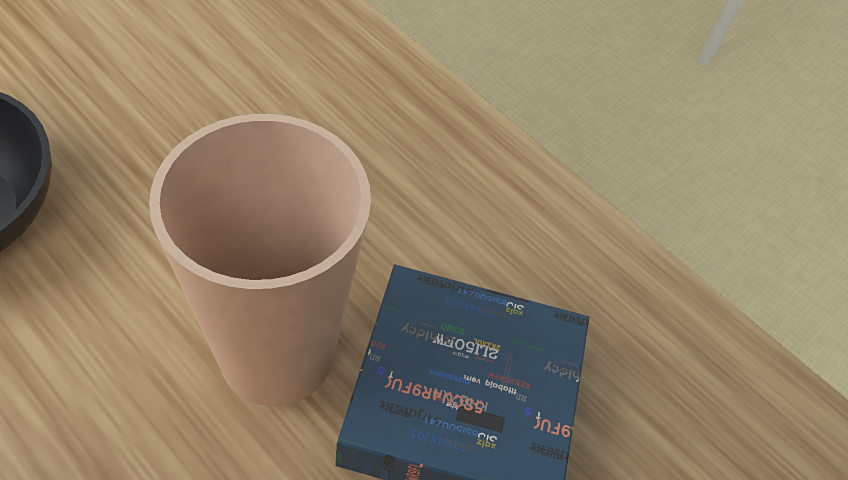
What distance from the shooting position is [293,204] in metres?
0.301

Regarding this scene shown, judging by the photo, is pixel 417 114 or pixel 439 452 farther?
pixel 417 114

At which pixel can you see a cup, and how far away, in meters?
(264, 229), 0.312 meters

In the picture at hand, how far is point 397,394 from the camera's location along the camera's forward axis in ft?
1.021

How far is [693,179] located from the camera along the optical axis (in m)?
1.507

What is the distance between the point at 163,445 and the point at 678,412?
0.689ft

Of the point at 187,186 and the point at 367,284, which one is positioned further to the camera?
the point at 367,284

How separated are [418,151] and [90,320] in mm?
171

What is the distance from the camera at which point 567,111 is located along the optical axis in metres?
1.569

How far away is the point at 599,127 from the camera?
61.19 inches

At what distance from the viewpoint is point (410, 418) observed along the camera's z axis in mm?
307

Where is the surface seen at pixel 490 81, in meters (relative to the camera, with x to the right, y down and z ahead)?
(0.128, -0.305, 1.591)

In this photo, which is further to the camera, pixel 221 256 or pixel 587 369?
pixel 587 369

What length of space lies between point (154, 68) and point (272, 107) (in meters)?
0.066

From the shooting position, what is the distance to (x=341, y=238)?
0.292m

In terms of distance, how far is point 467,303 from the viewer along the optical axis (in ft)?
1.104

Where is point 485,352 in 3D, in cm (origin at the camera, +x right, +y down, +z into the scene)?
(2.4, 4.4, 32.5)

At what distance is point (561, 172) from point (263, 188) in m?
0.175
